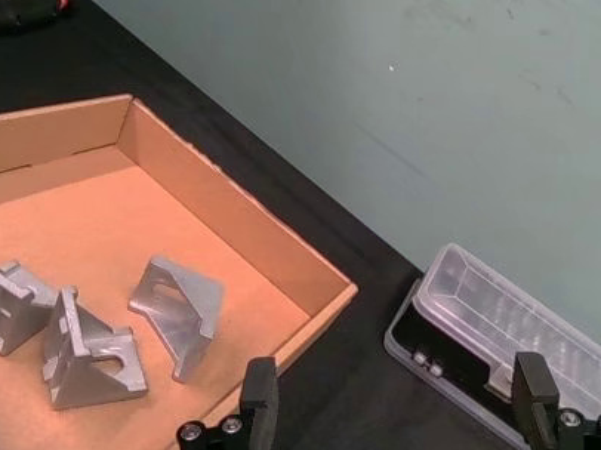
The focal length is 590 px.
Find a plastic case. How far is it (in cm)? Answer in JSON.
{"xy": [459, 329], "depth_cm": 35.9}
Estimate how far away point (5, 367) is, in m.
0.25
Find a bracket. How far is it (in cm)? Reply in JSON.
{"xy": [71, 361], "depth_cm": 22.6}
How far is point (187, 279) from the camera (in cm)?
29.1
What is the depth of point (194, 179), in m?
0.38
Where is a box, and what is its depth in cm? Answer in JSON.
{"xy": [83, 188], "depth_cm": 35.5}
